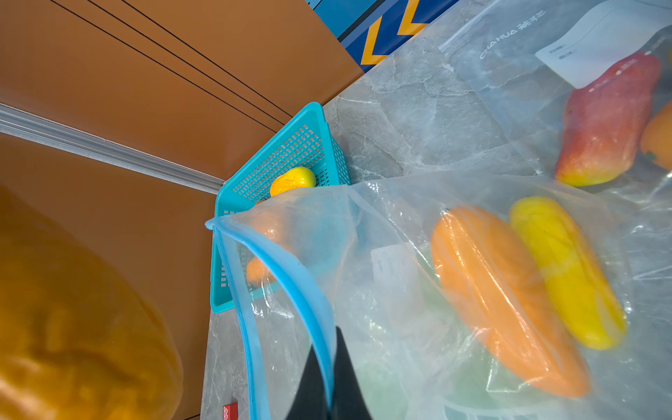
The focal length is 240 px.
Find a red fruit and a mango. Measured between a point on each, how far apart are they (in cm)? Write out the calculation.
Red fruit: pixel (607, 110), depth ≈ 20.5 cm
Mango: pixel (582, 295), depth ≈ 19.1 cm
Offset in the image plane ≈ 15.0 cm
Depth offset = 20.5 - 19.1 = 1.4 cm
Straight-line distance = √(offset in the image plane² + depth offset²) = √(15.0² + 1.4²) = 15.1 cm
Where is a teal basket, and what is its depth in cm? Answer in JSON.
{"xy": [302, 145], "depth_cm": 45.8}
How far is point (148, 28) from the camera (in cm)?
39.8
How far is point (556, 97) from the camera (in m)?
0.267
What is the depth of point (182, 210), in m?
0.746
